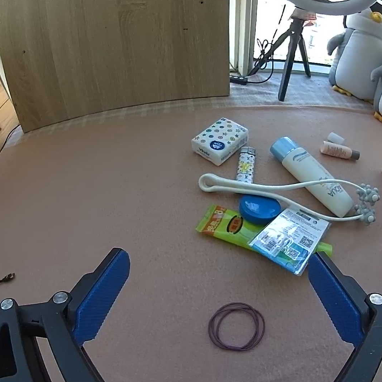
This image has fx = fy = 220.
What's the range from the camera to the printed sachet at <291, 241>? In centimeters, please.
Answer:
about 20.3 centimeters
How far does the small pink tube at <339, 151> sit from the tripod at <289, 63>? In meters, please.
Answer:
about 0.230 meters
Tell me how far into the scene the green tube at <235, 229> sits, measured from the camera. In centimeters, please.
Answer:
about 24.6 centimeters
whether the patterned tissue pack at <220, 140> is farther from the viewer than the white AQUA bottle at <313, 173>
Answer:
yes
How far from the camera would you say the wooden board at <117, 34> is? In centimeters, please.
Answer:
about 34.2 centimeters
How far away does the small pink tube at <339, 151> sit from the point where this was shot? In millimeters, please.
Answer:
about 297 millimeters
